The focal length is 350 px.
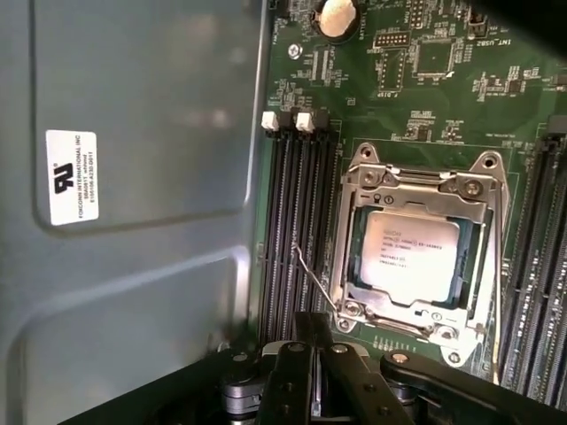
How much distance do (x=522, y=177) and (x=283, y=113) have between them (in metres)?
0.113

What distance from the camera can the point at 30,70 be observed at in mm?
98

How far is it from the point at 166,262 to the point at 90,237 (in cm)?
4.1

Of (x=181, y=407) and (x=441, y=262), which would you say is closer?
(x=181, y=407)

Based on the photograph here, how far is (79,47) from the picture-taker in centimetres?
10.8

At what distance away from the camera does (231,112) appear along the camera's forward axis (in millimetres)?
181

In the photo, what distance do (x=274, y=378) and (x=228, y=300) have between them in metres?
0.125

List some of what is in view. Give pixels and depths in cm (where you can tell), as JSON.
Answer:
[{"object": "cpu", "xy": [412, 257], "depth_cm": 16.5}, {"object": "thin wire lever", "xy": [322, 290]}, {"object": "case wall", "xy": [134, 222], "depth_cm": 13.7}]

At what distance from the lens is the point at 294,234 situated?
0.659ft

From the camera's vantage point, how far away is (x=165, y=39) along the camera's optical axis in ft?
0.449

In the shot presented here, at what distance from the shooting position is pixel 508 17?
14.6 cm

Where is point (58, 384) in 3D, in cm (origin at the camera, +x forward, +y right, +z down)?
(12.3, -8.0, 6.0)

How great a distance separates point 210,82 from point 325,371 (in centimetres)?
13.3

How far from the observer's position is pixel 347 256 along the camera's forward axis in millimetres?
184

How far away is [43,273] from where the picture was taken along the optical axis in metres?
0.110

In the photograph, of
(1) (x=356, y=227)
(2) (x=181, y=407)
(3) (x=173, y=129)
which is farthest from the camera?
(1) (x=356, y=227)

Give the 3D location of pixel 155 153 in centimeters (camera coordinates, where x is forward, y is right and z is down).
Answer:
(14.2, -5.2, -2.6)

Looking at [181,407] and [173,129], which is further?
[173,129]
